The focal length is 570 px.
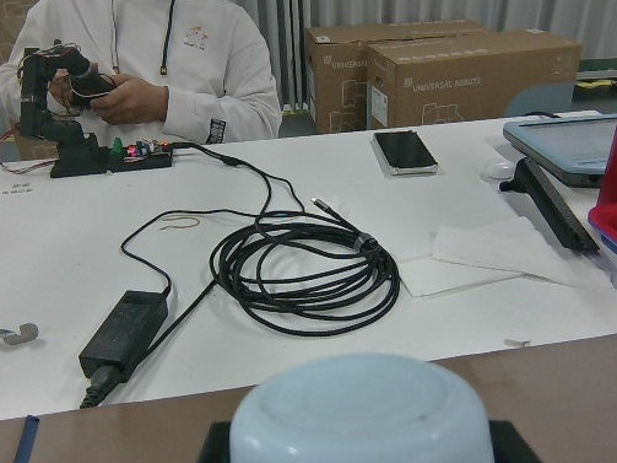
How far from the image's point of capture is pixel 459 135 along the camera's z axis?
3.417 feet

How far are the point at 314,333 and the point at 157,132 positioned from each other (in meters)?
0.744

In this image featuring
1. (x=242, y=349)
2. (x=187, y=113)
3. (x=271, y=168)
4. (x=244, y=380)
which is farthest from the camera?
(x=187, y=113)

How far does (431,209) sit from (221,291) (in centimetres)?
32.8

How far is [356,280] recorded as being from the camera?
2.143 ft

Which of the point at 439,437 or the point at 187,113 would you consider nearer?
the point at 439,437

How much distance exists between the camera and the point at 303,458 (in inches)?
4.25

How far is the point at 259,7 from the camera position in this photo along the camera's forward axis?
3.007m

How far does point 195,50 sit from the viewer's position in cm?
125.0

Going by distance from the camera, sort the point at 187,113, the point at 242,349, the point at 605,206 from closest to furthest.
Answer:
1. the point at 242,349
2. the point at 605,206
3. the point at 187,113

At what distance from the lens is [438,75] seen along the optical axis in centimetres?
248.0

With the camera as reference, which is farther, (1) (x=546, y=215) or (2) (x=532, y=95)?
(2) (x=532, y=95)

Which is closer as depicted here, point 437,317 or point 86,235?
point 437,317

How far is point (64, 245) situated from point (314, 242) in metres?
0.335

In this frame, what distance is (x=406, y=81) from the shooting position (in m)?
2.460

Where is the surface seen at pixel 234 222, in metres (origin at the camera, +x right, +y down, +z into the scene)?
(-0.103, -0.012, 0.804)

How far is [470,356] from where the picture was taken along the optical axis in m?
0.450

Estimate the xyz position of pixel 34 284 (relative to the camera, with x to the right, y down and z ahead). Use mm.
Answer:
(-330, 64, 692)

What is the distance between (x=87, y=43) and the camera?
1.233 meters

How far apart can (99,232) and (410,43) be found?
224.4cm

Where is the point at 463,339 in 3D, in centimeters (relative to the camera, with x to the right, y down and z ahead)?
(15.9, 11.1, 58.2)

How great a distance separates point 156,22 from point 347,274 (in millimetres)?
835

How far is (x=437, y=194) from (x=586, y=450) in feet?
1.696
